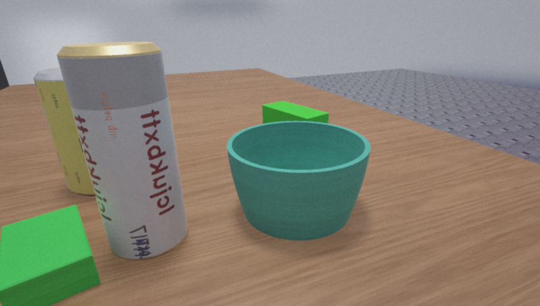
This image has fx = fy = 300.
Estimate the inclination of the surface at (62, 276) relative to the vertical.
around 0°

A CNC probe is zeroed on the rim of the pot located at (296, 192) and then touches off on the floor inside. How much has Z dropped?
around 5.6 centimeters

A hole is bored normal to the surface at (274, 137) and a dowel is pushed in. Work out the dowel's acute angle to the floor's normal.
around 84°

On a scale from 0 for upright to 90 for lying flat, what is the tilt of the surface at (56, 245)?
around 90°

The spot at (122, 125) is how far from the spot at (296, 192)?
around 10.8 centimeters

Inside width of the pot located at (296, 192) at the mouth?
around 10.1 centimeters

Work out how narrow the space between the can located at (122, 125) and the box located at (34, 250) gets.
around 1.1 centimeters

